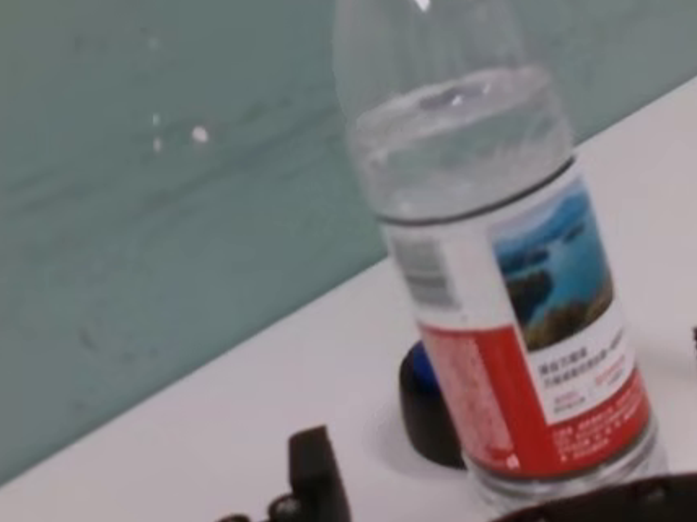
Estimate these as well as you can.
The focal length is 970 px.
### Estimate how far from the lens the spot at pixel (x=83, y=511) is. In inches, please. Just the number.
18.2

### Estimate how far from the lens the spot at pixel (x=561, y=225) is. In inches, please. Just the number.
11.1

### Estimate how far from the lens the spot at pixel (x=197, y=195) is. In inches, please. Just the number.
22.0

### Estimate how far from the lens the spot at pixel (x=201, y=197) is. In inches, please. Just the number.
22.0

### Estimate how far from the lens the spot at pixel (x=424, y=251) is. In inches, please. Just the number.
11.3

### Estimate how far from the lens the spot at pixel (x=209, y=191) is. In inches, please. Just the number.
22.1

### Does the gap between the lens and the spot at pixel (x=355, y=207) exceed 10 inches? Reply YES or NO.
YES

